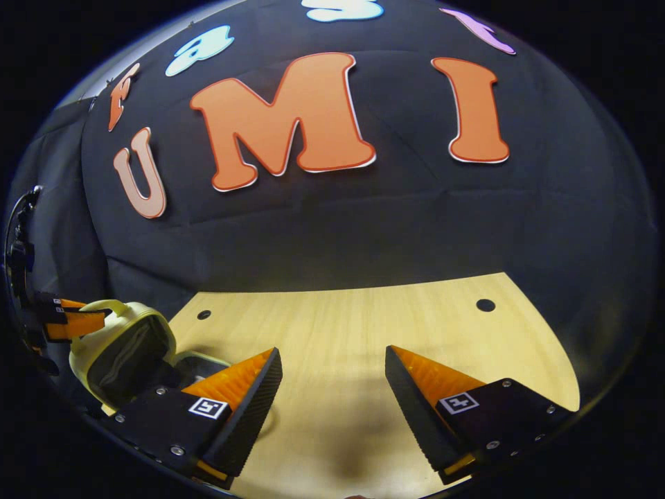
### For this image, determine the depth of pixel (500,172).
359 mm

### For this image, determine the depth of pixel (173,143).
365 mm

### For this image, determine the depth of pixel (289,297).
625 mm

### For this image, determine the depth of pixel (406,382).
95 mm

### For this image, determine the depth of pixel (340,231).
487 mm

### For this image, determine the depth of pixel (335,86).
302 mm

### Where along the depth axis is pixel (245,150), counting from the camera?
381 mm

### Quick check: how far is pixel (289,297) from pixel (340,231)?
284 mm

